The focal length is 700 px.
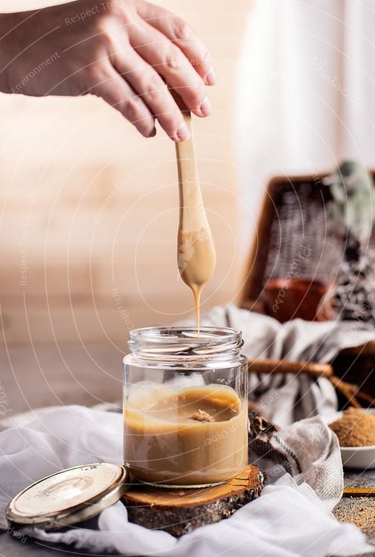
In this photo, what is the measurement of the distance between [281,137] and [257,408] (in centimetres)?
94

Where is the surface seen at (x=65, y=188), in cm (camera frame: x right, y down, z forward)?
(-26, -19, 151)

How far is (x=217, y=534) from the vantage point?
449 millimetres

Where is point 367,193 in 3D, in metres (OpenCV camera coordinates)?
(0.29, -0.14, 1.14)

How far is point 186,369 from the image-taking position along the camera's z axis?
520 millimetres

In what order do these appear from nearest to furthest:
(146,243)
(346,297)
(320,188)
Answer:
(346,297), (320,188), (146,243)

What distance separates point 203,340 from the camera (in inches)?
21.2

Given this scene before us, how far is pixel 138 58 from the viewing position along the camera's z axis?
55 centimetres

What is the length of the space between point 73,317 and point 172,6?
62 cm

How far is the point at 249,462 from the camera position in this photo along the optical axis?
0.59m

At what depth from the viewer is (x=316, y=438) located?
57 centimetres

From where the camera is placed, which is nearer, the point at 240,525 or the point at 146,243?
the point at 240,525

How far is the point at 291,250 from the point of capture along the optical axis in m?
1.26

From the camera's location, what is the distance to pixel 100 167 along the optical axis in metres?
1.53

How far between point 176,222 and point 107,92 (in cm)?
92

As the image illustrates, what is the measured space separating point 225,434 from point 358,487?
15 centimetres

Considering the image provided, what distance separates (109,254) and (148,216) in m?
0.11

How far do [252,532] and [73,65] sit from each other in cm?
39

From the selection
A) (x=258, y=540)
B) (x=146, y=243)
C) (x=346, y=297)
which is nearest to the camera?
(x=258, y=540)

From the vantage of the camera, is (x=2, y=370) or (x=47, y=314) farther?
(x=47, y=314)

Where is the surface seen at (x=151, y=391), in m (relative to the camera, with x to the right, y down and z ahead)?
(-0.03, 0.09, 0.53)

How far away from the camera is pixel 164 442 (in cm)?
49

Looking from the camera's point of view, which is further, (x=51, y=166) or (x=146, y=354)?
(x=51, y=166)
